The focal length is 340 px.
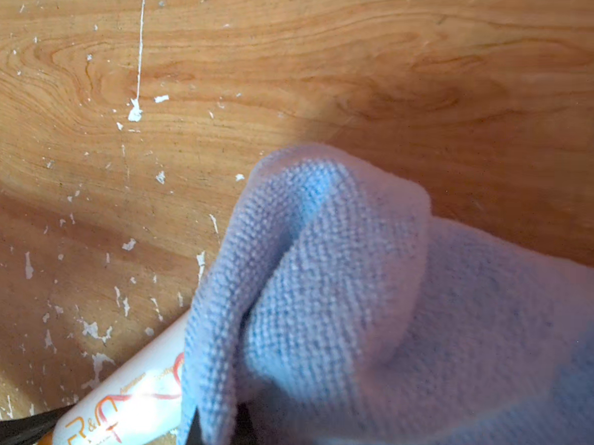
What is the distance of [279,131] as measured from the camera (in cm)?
16.7

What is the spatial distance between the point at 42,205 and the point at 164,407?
0.168 meters

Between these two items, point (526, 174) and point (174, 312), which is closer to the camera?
point (526, 174)

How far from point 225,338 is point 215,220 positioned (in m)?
0.106

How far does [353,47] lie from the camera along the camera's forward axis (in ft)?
0.523

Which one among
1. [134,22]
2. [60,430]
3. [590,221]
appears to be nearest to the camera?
[590,221]

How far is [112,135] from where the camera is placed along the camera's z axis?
0.643ft

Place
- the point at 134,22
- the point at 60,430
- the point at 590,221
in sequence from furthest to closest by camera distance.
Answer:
1. the point at 134,22
2. the point at 60,430
3. the point at 590,221

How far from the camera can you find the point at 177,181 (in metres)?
0.182

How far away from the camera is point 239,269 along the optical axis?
0.081 meters

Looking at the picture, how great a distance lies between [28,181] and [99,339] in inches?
5.01

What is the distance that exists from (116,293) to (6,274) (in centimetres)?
11.8

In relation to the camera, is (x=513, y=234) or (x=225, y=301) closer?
(x=225, y=301)

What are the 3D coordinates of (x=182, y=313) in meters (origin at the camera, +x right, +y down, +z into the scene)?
(-0.064, 0.047, 0.179)

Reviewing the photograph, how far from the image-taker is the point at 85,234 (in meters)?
0.201

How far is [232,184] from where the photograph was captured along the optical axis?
0.173 m

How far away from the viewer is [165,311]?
18.2 centimetres

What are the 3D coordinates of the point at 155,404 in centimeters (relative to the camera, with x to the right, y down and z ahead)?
(-6.7, 7.9, 14.7)

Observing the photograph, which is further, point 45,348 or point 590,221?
point 45,348

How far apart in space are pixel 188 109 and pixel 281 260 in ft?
0.426

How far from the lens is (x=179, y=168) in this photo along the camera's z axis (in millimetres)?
182

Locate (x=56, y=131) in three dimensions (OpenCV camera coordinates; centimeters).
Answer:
(-17.1, -6.1, 21.0)

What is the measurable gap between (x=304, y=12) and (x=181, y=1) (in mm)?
76
